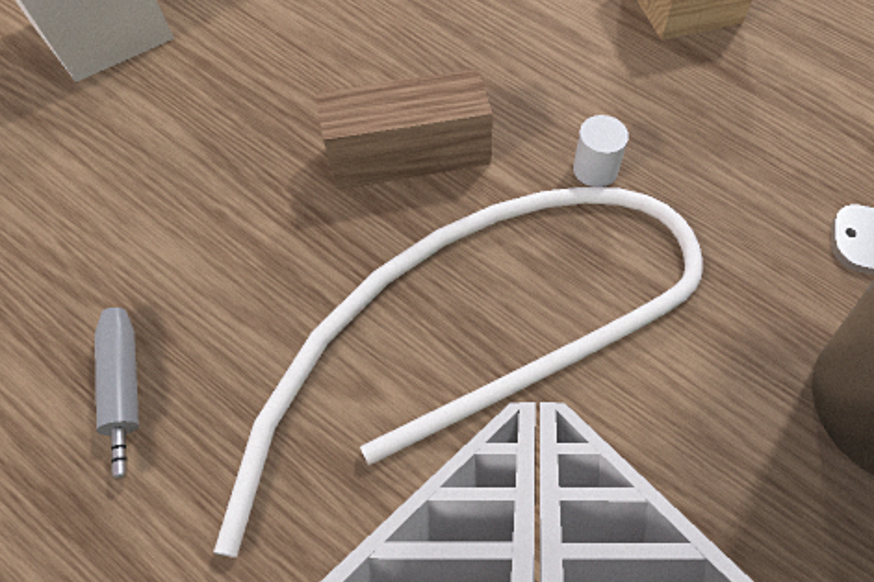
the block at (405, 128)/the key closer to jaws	The block.
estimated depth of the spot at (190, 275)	21.7cm.
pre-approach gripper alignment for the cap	Right by 2.1cm and up by 2.2cm.
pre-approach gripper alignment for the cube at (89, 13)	Left by 15.3cm and up by 6.2cm.
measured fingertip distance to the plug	13.1cm.
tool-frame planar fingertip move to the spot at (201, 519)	Left by 8.9cm and down by 5.5cm.
